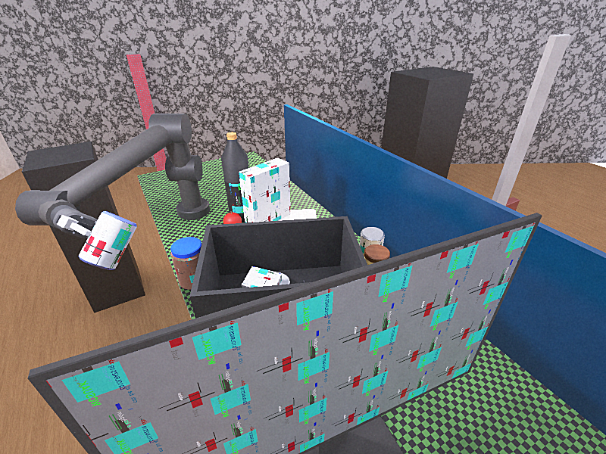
**Question:** So how far is the can at pixel x=107, y=241 from the bottle at pixel x=231, y=171?
A. 10.4 inches B. 19.1 inches C. 5.6 inches
**Answer:** B

**Question:** Next, the distance between the jar at pixel x=185, y=259 and point x=136, y=434.
A. 40.8 inches B. 141.1 inches C. 75.9 inches D. 21.9 inches
**Answer:** D

**Question:** ok so the bottle at pixel x=231, y=171 and the can at pixel x=107, y=241, which one is further away from the camera in this shot
A. the bottle B. the can
**Answer:** A

**Question:** Estimate depth: the jar at pixel x=185, y=259.
A. 18.3 inches B. 9.9 inches C. 34.0 inches
**Answer:** C

**Question:** the depth at the box at pixel x=266, y=191?
A. 43.9 inches B. 30.7 inches
**Answer:** A

